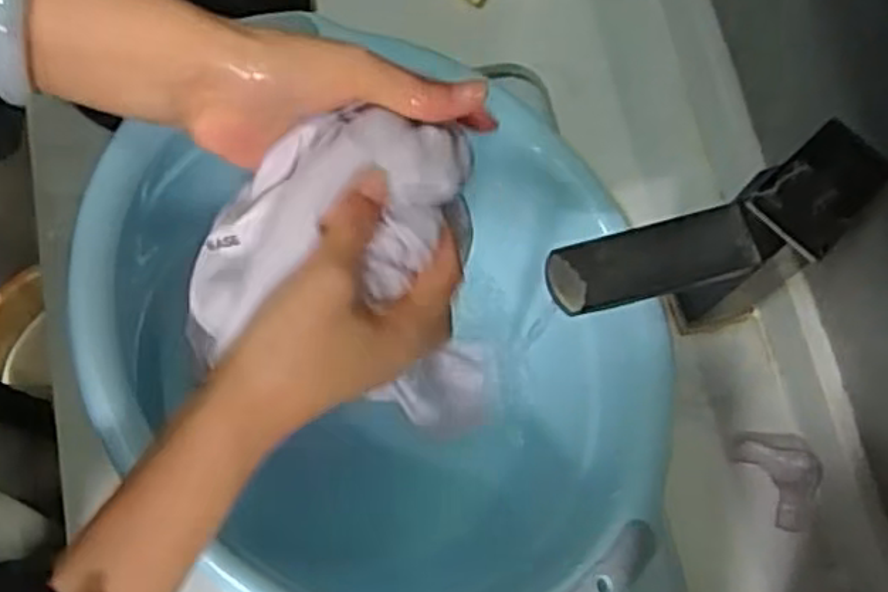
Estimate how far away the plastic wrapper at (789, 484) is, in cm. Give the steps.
Endpoints: (735, 433), (802, 531)
Actual size ≈ 7.7 cm
Size in the image = √((802 - 735)² + (531 - 433)²) = 119 px
Focal length ≈ 840 px
Distance from the camera = focal length · actual size / size in the image = 840 · 7.7 / 119 = 54.4 cm
